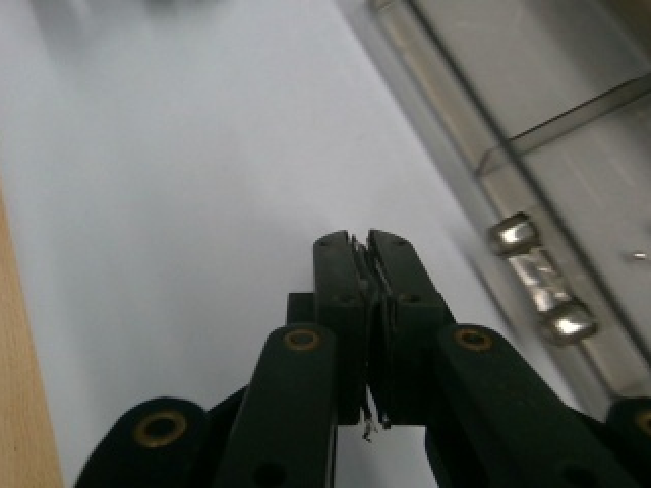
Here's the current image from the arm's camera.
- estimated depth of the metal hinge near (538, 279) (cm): 11.4
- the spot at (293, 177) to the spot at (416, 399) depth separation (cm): 7.2
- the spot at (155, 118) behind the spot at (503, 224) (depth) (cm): 4.4
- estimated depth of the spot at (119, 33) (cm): 17.1
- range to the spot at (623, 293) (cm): 12.4
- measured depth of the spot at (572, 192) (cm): 13.3
